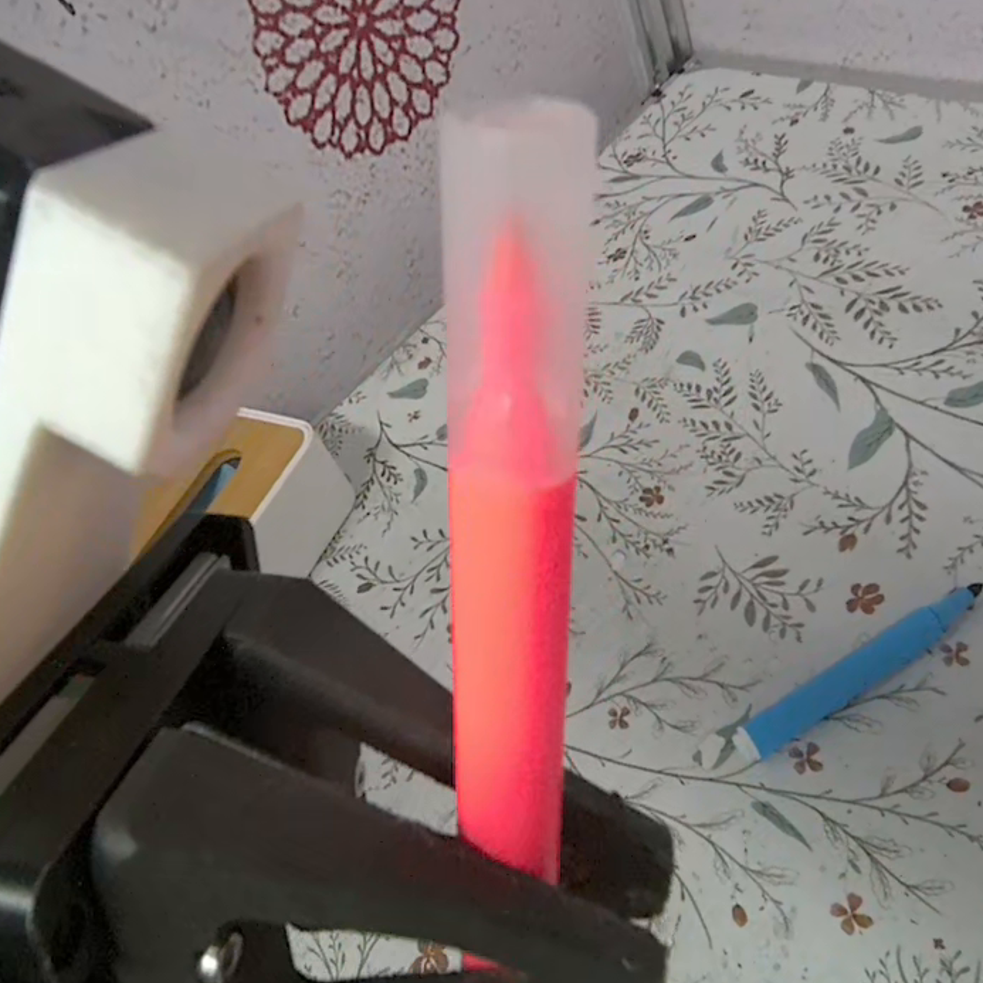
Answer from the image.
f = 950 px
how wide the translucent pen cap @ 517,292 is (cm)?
1.5 centimeters
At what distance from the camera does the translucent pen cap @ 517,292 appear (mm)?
97 millimeters
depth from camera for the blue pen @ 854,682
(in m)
0.407 meters
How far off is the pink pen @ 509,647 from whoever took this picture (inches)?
4.6 inches
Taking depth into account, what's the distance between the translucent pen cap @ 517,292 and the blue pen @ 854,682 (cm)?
36.0 centimeters
